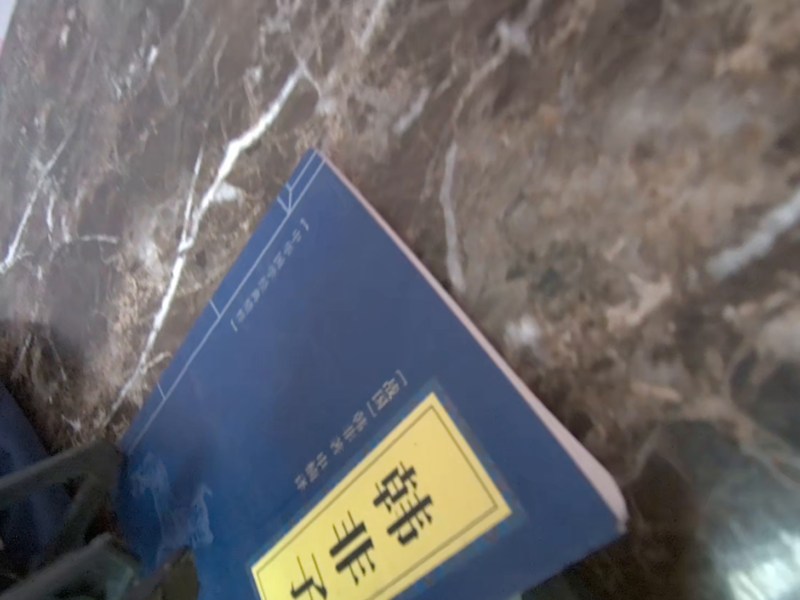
- the blue book near (373, 489) side-to-side offset: right 6 millimeters
- the yellow label near (417, 501) lateral offset from jaws: right 16 millimeters
- the blue book near (373, 489) camera range: 102 millimeters
- the yellow label near (417, 501) distance from viewpoint: 94 millimeters
